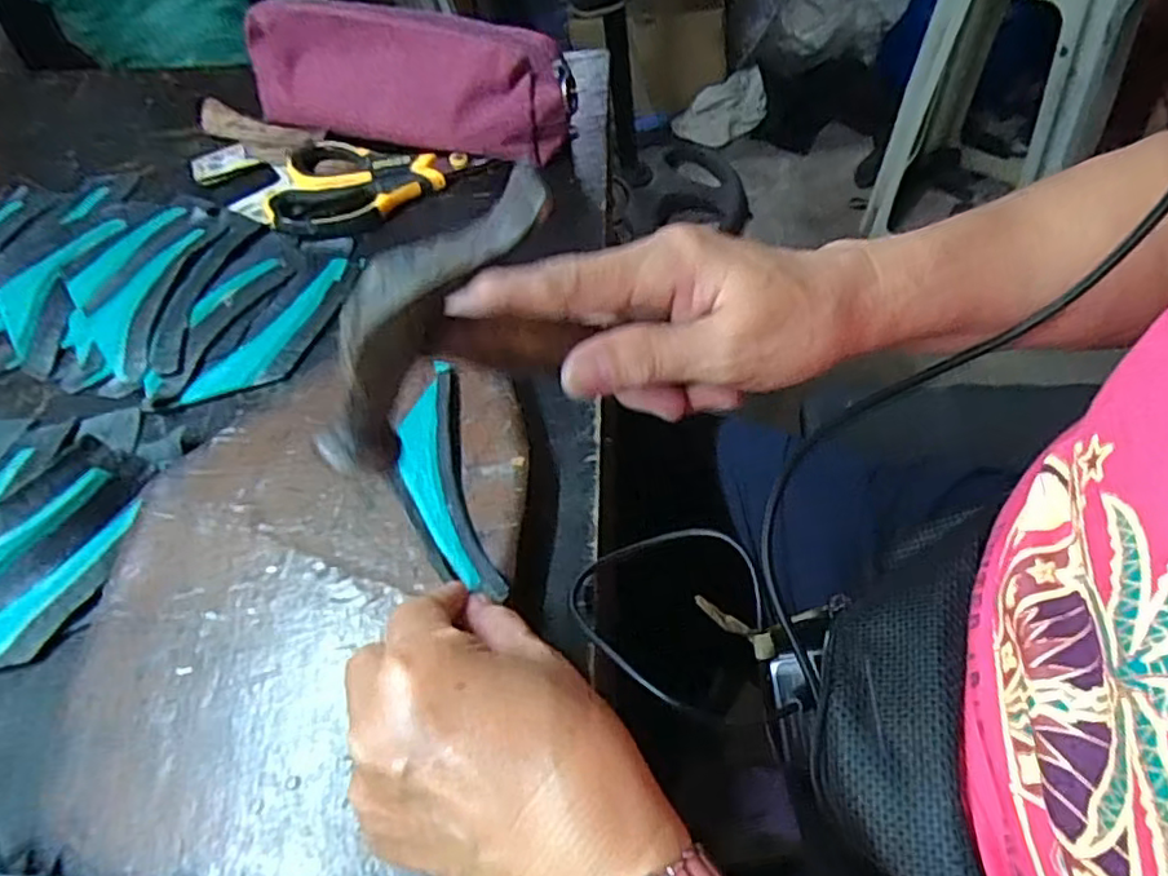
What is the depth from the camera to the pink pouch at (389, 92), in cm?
49.6
